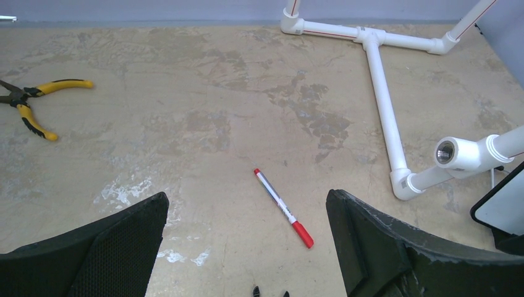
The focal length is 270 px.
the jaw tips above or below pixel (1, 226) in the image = above
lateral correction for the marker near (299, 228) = right
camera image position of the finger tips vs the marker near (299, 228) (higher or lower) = higher
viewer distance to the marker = 15.3 in
